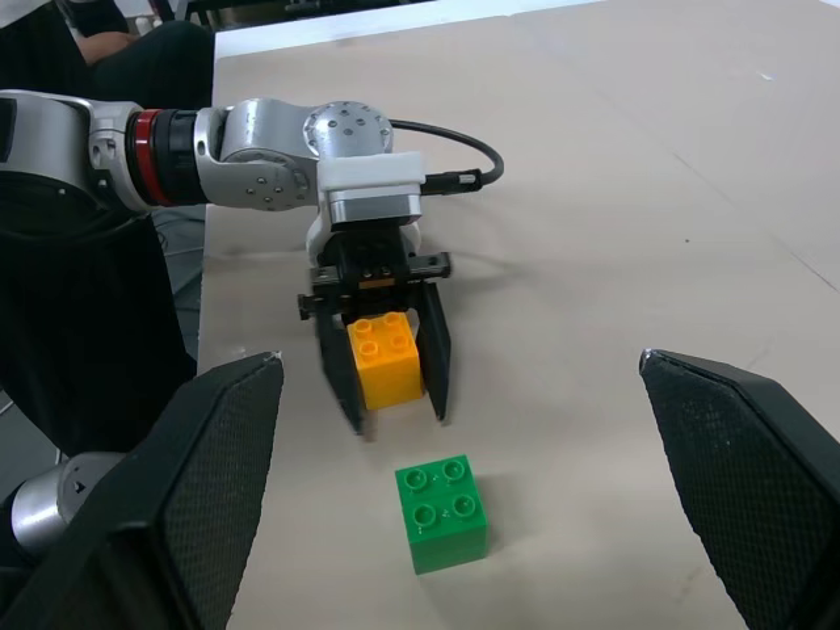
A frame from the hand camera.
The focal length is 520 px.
Comparing the orange-yellow cube near <383, 344> with the green cube near <444, 517>, the nearer to the camera is the green cube.
